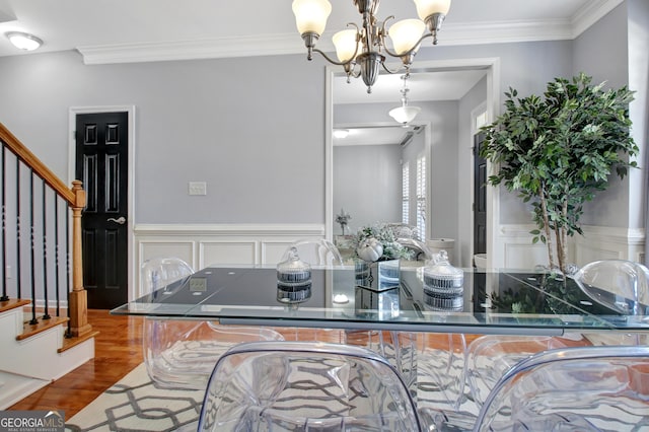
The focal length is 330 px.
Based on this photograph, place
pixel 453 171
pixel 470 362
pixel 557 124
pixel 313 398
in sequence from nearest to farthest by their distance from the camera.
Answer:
pixel 470 362 → pixel 313 398 → pixel 557 124 → pixel 453 171

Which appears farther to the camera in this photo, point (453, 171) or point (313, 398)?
point (453, 171)

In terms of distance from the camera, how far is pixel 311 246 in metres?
2.40

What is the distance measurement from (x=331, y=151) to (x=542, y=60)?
2.09 m

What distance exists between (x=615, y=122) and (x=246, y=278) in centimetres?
274

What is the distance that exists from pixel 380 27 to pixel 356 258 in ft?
4.18

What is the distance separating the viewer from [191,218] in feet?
11.0

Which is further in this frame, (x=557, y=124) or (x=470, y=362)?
(x=557, y=124)

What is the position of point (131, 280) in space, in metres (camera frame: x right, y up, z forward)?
(-1.99, -0.66, 3.38)

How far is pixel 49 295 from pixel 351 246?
369 centimetres

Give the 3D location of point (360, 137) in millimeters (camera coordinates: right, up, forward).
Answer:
(868, 1895, 7906)

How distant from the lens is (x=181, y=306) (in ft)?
4.13

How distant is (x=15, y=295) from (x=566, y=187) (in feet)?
17.8

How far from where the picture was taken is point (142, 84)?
338 cm

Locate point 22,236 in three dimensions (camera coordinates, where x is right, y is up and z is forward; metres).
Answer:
(-3.23, -0.22, 3.51)

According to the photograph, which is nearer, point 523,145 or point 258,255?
point 523,145

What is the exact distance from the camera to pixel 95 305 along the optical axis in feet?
11.4

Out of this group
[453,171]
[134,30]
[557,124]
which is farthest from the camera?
[453,171]

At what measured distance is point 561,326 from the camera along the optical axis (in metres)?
1.06

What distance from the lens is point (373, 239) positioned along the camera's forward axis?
4.91 feet

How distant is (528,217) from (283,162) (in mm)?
2365

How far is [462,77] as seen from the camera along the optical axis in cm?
422

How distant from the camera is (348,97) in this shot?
194 inches
